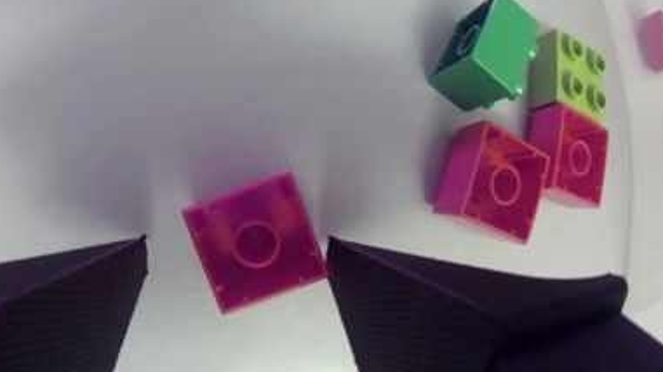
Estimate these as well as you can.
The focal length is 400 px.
Looking through the camera, the magenta duplo brick located at (254, 239) is about 11 cm away.
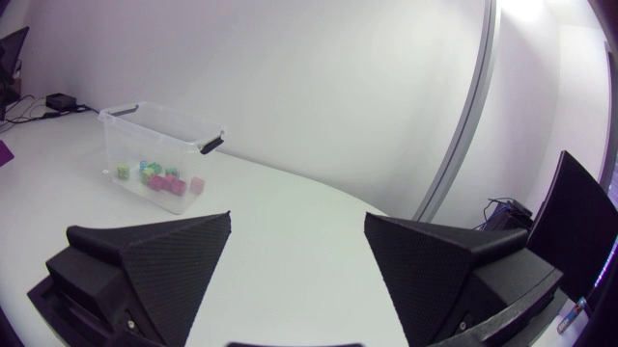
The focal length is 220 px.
Looking through the camera, the container located at (159, 116) is about 48 cm away.
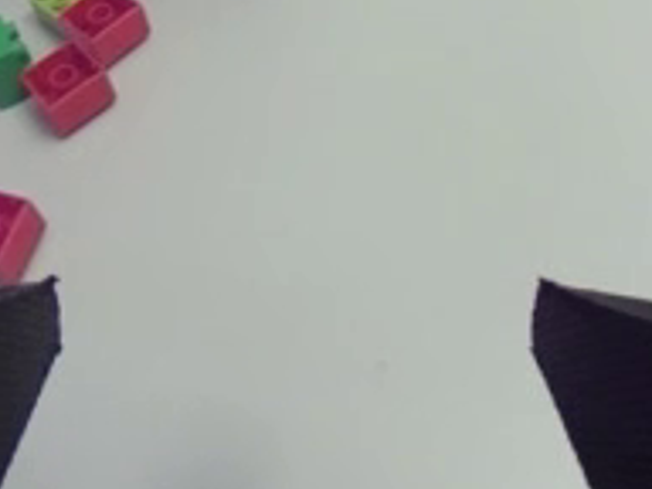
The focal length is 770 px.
Looking through the camera, the point at (96, 375) is about 28 cm away.
